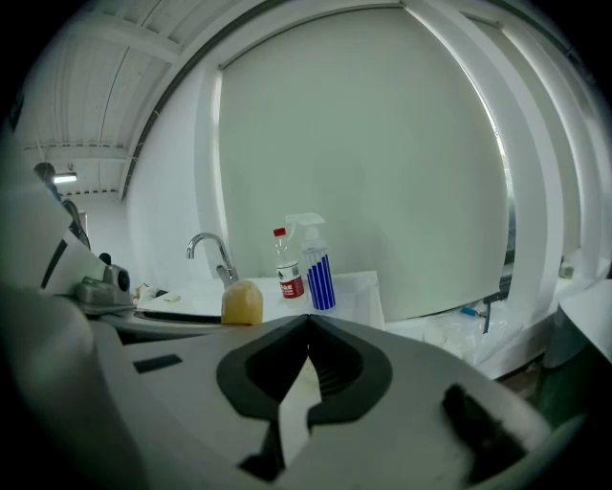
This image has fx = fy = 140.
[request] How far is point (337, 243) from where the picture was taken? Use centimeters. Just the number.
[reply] 63.3
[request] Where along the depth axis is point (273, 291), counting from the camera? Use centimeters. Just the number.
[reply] 48.7
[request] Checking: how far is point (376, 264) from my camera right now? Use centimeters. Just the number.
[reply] 59.7
